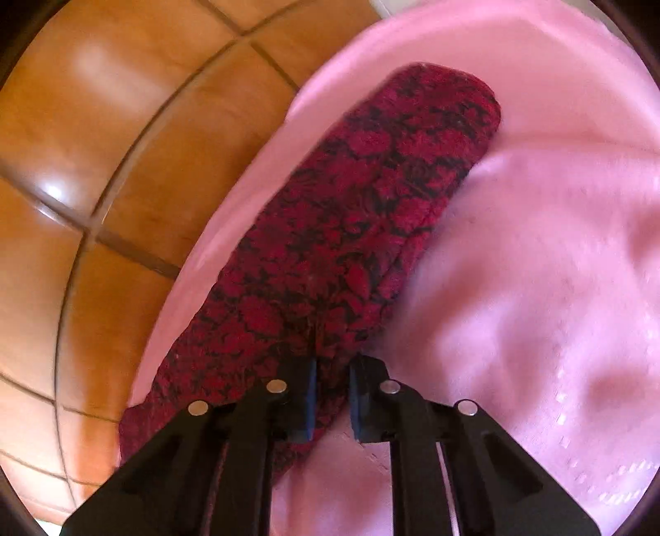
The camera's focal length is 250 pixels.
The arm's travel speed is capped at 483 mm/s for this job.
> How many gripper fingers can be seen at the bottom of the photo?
There are two gripper fingers.
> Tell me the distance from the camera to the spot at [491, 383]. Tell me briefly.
It's roughly 3.2 inches from the lens.
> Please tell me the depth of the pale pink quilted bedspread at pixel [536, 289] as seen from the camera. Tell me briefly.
About 3.3 inches.
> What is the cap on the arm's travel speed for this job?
The arm's travel speed is capped at 483 mm/s.
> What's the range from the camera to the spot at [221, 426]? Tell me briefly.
Roughly 2.6 inches from the viewpoint.
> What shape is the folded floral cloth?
A long strip with a rounded end
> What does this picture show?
A black two-fingered gripper is at a folded dark red and black floral cloth lying on shiny pink fabric, with glossy orange-brown tiles beside it.
